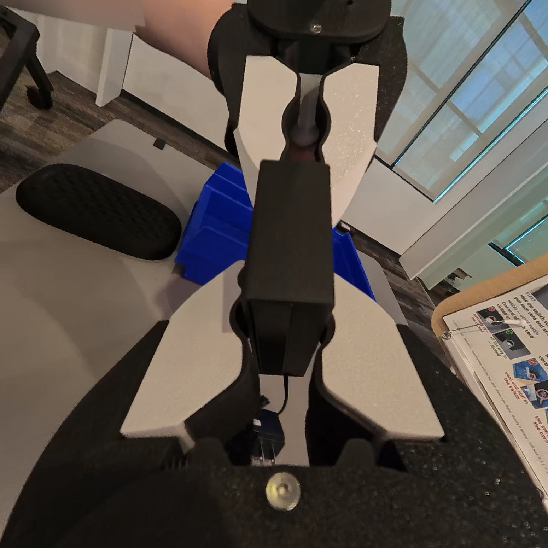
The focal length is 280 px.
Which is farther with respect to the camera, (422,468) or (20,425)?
(20,425)

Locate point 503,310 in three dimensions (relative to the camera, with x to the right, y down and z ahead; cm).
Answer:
(32.4, 5.2, 38.6)

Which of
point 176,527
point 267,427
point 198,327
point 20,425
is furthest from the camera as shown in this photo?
point 267,427

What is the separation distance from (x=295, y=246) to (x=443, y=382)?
0.053 meters

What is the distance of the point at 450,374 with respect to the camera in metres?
0.072

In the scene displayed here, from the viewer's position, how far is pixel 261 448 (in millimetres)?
275

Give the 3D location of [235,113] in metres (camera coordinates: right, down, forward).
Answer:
(-0.018, -0.075, 0.141)

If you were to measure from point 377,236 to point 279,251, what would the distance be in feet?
11.976

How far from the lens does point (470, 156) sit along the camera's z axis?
297.4cm

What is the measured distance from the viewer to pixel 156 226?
0.423 meters

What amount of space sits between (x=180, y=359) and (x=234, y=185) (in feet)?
1.574

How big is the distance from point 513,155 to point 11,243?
388.4 centimetres

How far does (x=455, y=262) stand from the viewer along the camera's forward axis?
331.1cm

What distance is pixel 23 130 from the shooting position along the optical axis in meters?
1.590

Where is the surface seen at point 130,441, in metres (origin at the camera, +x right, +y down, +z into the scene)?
(-0.030, 0.035, 0.058)

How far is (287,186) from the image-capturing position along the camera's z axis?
0.304 ft

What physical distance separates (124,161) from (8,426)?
17.78 inches

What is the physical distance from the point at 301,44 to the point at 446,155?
11.515 ft

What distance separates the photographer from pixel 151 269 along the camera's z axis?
38.7cm

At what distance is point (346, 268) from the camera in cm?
54.0

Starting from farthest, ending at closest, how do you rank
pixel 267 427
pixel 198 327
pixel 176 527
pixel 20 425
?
pixel 267 427 > pixel 20 425 > pixel 198 327 > pixel 176 527

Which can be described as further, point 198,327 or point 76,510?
point 198,327

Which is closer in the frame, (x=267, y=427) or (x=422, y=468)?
(x=422, y=468)
